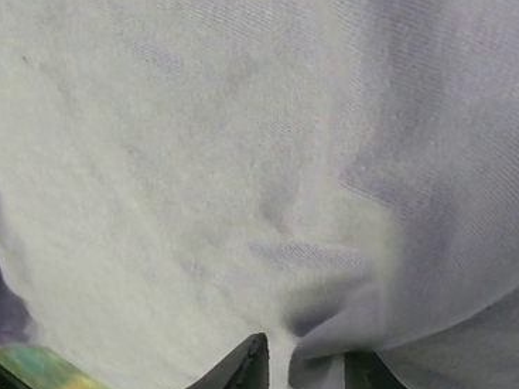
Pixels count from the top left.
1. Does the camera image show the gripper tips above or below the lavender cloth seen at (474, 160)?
The gripper tips appear below the lavender cloth seen at (474, 160) in the camera image.
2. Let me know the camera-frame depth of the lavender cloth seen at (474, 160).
From where the picture was taken, the lavender cloth seen at (474, 160) is about 92 mm away.
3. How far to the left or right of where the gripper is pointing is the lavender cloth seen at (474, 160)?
The lateral move that lines the hand up with the lavender cloth seen at (474, 160) is 30 mm right.
